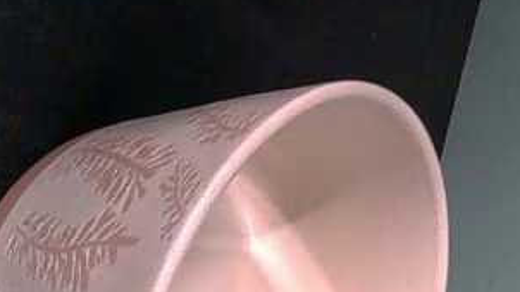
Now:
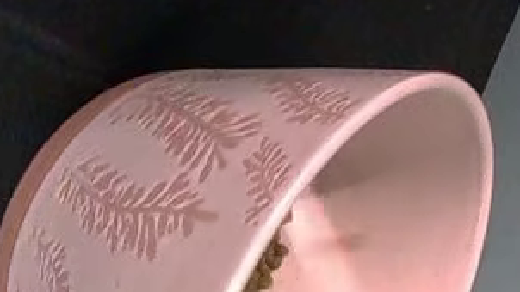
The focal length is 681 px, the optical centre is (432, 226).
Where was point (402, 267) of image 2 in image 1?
[374, 282]
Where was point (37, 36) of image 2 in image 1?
out of view
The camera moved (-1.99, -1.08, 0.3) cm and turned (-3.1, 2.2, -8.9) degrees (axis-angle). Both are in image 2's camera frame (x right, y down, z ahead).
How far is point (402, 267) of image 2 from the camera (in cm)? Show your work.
In image 1: (374, 282)
Lens distortion: small
Without the rotation = (374, 282) rotated by (3.1, -2.2, 8.9) degrees = (343, 234)
Shift in x = 343 − 402 = -59 px
Pixels from centre = 343 − 432 = -89 px
Depth = (focal length × move right − pixels from centre × move ahead) / shift = (681 × (-1.99) − (-89) × 0.3) / (-59) = (-1355.19 − (-26.7)) / (-59) = -1328.49 / (-59) = 22.5 cm
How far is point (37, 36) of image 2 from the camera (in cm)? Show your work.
In image 1: out of view, so can't triangulate
Depth ≈ 14.8 cm
